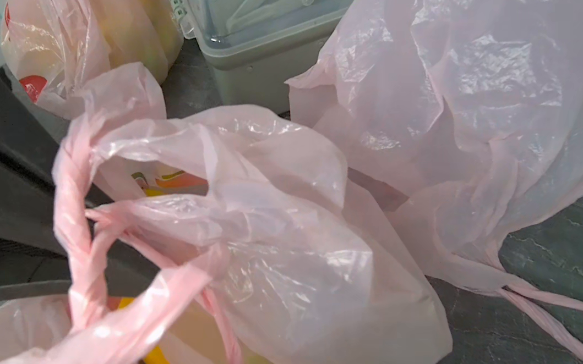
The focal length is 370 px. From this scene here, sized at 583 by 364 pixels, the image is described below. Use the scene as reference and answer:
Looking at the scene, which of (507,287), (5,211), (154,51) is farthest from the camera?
(154,51)

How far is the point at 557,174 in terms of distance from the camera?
252 mm

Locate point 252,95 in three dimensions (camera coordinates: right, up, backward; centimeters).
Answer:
(-4.4, 8.3, -38.4)

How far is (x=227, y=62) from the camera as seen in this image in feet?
1.089

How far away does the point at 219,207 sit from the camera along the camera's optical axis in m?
0.113

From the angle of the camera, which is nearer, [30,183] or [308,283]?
[30,183]

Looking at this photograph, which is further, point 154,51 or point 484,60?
point 154,51

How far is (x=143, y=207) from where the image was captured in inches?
4.28

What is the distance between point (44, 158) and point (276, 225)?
0.074 metres

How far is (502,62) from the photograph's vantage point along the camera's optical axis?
23.2cm

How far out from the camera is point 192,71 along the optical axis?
0.484 m

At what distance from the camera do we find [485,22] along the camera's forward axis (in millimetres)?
234

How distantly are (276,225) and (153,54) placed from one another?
368 mm

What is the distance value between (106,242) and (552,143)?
24.1 centimetres

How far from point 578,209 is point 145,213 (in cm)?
38.5

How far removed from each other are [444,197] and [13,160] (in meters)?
0.251

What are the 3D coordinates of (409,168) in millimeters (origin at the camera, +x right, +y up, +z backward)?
(80, 8, -279)

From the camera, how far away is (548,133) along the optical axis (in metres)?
0.234

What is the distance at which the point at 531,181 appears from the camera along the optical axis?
0.803 feet

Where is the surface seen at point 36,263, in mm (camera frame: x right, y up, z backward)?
(-90, -26, -115)

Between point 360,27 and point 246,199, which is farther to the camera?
point 360,27

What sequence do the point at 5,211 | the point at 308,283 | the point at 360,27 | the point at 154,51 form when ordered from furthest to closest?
1. the point at 154,51
2. the point at 360,27
3. the point at 308,283
4. the point at 5,211

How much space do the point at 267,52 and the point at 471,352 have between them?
0.918ft
